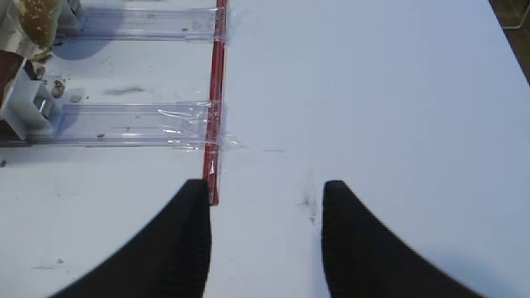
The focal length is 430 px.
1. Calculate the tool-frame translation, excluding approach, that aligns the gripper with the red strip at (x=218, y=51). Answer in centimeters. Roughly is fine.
Left by 4 centimetres, down by 3 centimetres
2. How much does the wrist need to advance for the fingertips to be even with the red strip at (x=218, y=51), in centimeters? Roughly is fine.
27 centimetres
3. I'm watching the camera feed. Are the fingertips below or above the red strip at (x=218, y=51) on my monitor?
Below
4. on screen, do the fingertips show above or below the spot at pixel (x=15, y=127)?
Below
